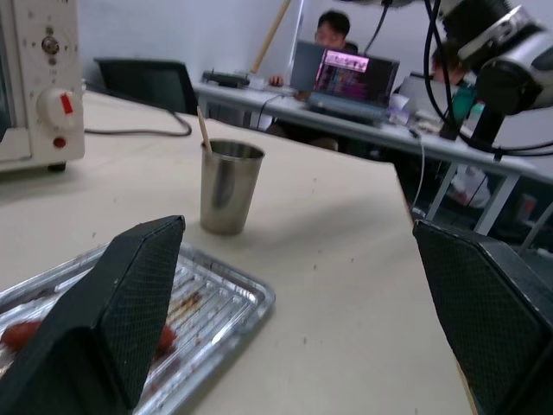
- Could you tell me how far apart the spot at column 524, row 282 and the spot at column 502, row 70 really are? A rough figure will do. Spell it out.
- three hundred fifty-five millimetres
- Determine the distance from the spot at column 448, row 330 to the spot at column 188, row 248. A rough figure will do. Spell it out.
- two hundred forty-two millimetres
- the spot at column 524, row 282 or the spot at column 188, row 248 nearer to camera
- the spot at column 524, row 282
